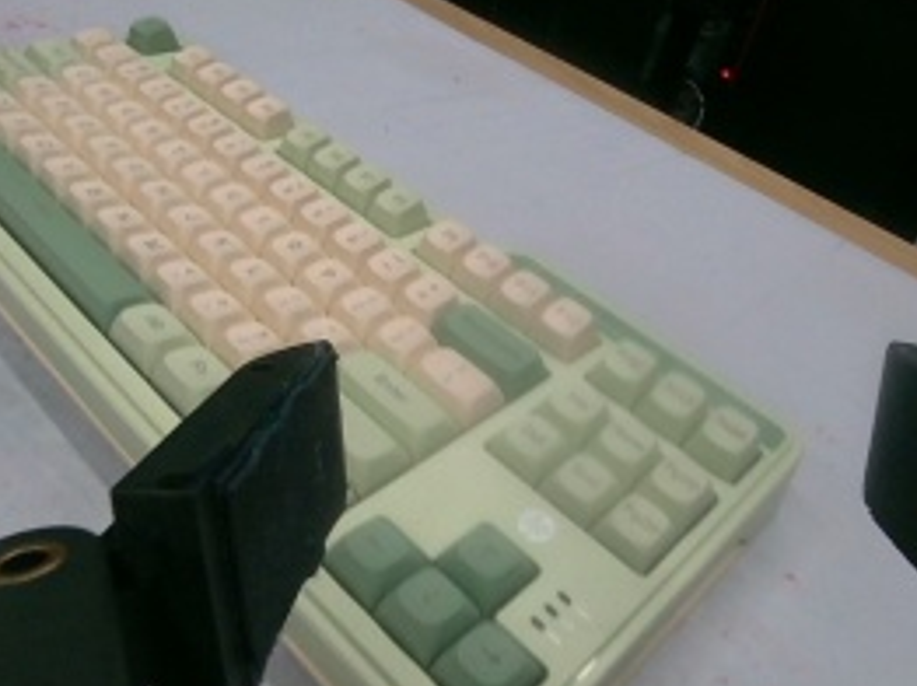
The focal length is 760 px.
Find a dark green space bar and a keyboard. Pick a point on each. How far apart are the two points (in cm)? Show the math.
Dark green space bar: pixel (99, 285), depth ≈ 22.7 cm
Keyboard: pixel (176, 232), depth ≈ 25.7 cm
Gap across the image ≈ 2.3 cm
Depth gap = 25.7 − 22.7 = 3.0 cm
Total distance = √(gap across the image² + depth gap²) = √(2.3² + 3.0²) = 3.8 cm
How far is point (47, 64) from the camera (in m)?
0.324
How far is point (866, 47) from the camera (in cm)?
165.1
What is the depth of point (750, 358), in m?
0.333
